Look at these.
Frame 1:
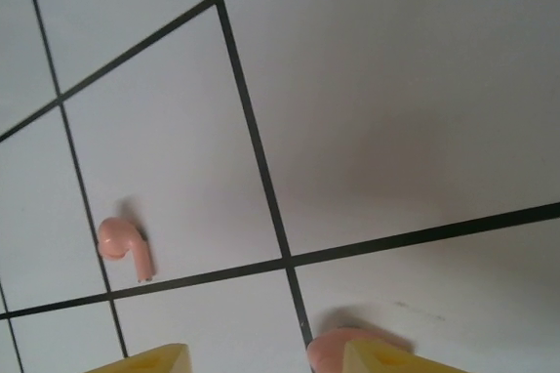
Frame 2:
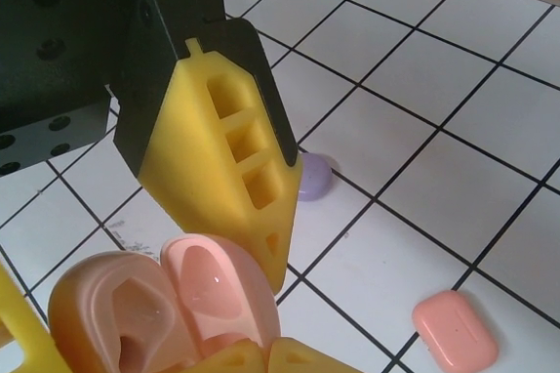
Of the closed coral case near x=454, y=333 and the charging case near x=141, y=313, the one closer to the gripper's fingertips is the charging case.
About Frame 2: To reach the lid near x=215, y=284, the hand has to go left.
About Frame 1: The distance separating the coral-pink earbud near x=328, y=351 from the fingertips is 3.9 centimeters.
